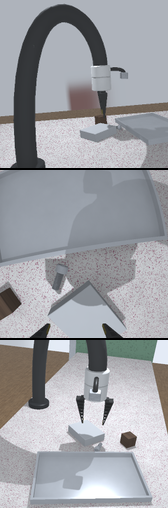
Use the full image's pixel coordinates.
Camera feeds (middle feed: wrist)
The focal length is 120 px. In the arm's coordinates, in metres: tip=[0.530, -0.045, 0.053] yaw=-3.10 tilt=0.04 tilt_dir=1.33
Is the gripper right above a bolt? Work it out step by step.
Bolt: pixel (59, 276)
Going straight down, the gripper lands at: (76, 311)
Gap right in the picture ≈ -0.026 m
Gap up in the picture ≈ 0.051 m
Picture right, in the arm's axes = (cos(yaw), sin(yaw)) = (cos(-3.10), sin(-3.10)) = (-0.999, -0.042)
Picture up, in the arm's axes = (-sin(yaw), cos(yaw)) = (0.042, -0.999)
Move = gap right × picture right + gap up × picture up = -0.026 × (-0.999, -0.042) + 0.051 × (0.042, -0.999) = (0.028, -0.050) m
Target = tip + move = (0.530, -0.045) + (0.028, -0.050) = (0.558, -0.095) m
Distance to move = √(0.028² + (-0.050)²) = 0.057 m
Lined up (within 0.02 m)? 0.057 ≥ 0.02, so no
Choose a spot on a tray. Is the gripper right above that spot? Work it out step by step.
Tray: pixel (73, 205)
Going straight down, the gripper lands at: (76, 311)
Gap right in the picture ≈ -0.005 m
Gap up in the picture ≈ 0.163 m
Picture right, in the arm's axes = (cos(yaw), sin(yaw)) = (cos(-3.10), sin(-3.10)) = (-0.999, -0.042)
Picture up, in the arm's axes = (-sin(yaw), cos(yaw)) = (0.042, -0.999)
Move = gap right × picture right + gap up × picture up = -0.005 × (-0.999, -0.042) + 0.163 × (0.042, -0.999) = (0.012, -0.163) m
Target = tip + move = (0.530, -0.045) + (0.012, -0.163) = (0.542, -0.208) m
Distance to move = √(0.012² + (-0.163)²) = 0.163 m
Lined up (within 0.02 m)? 0.163 ≥ 0.02, so no
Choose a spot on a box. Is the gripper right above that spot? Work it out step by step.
Box: pixel (85, 317)
Going straight down, the gripper lands at: (76, 311)
Gap right in the picture ≈ 0.015 m
Gap up in the picture ≈ -0.011 m
Picture right, in the arm's axes = (cos(yaw), sin(yaw)) = (cos(-3.10), sin(-3.10)) = (-0.999, -0.042)
Picture up, in the arm's axes = (-sin(yaw), cos(yaw)) = (0.042, -0.999)
Move = gap right × picture right + gap up × picture up = 0.015 × (-0.999, -0.042) + (-0.011) × (0.042, -0.999) = (-0.015, 0.010) m
Target = tip + move = (0.530, -0.045) + (-0.015, 0.010) = (0.515, -0.035) m
Distance to move = √((-0.015)² + 0.010²) = 0.018 m
Lined up (within 0.02 m)? 0.018 < 0.02, so yes
